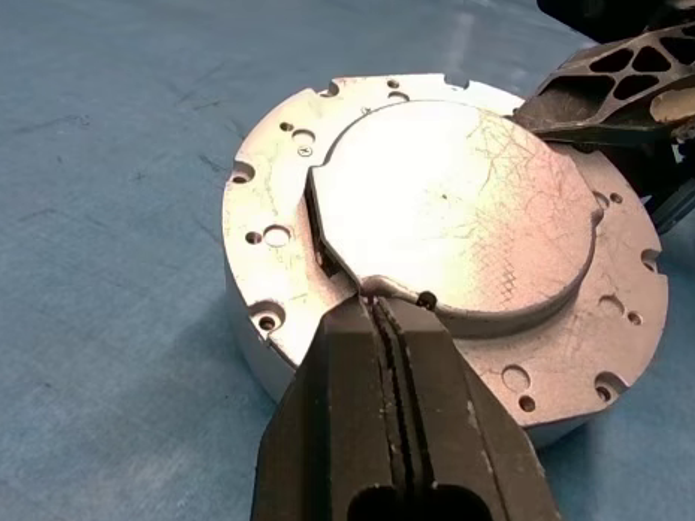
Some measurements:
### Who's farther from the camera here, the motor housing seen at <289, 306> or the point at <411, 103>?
point at <411, 103>

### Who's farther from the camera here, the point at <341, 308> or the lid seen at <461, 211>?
lid seen at <461, 211>

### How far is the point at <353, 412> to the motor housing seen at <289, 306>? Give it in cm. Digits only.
4.5

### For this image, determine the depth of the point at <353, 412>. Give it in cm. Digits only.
6.6

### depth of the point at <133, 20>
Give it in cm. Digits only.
33.2

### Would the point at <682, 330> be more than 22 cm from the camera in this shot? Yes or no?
No.

